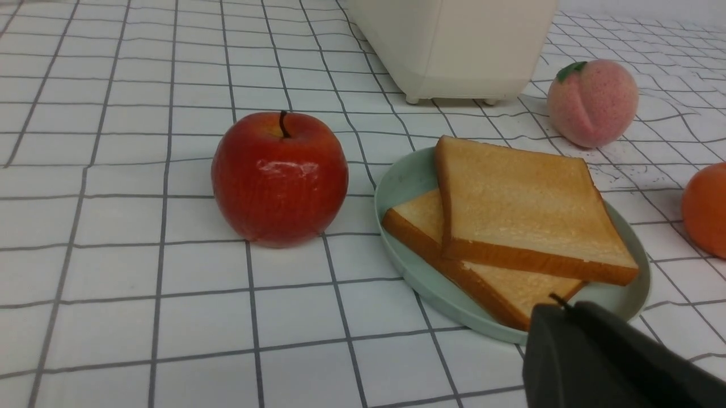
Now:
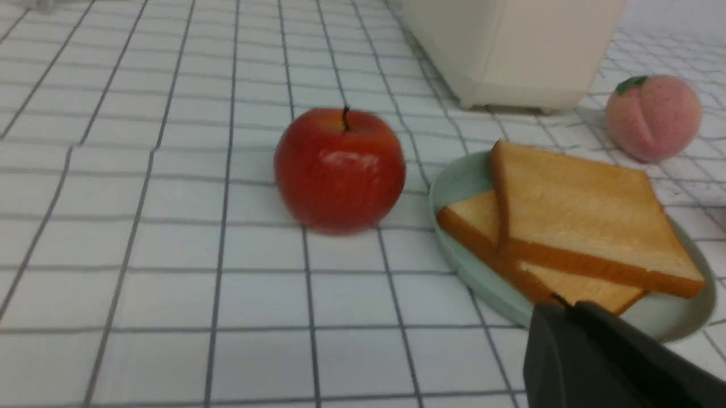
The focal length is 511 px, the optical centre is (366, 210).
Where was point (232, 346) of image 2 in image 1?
[173, 377]
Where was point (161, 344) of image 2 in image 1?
[99, 378]
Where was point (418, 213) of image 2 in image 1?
[363, 217]
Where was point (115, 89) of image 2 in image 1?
[45, 101]
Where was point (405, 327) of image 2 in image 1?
[352, 339]
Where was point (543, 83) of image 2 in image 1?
[486, 74]
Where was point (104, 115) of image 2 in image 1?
[33, 130]
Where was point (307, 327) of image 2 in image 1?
[252, 349]
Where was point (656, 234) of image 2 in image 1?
[593, 227]
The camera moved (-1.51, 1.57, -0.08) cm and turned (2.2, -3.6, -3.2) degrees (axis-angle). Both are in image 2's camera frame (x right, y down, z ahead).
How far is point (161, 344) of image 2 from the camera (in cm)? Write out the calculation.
In image 1: (99, 378)
Lens distortion: small
Corrected for the turn = (99, 378) rotated by (-2.2, 3.6, 3.2) degrees = (126, 380)
Shift in y = 380 - 344 = 36 px
Pixels from centre = 380 - 210 = 170 px
Depth = (focal length * move down - pixels from centre * move ahead) / shift = (511 * 1.57 - 170 * (-0.08)) / 36 = (802.27 - (-13.6)) / 36 = 815.87 / 36 = 22.7 cm
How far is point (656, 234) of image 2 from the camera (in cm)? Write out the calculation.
In image 1: (593, 227)
Lens distortion: small
Corrected for the turn = (593, 227) rotated by (-2.2, 3.6, 3.2) degrees = (631, 261)
Shift in y = 261 - 234 = 27 px
Pixels from centre = 261 - 210 = 51 px
Depth = (focal length * move down - pixels from centre * move ahead) / shift = (511 * 1.57 - 51 * (-0.08)) / 27 = (802.27 - (-4.08)) / 27 = 806.35 / 27 = 29.9 cm
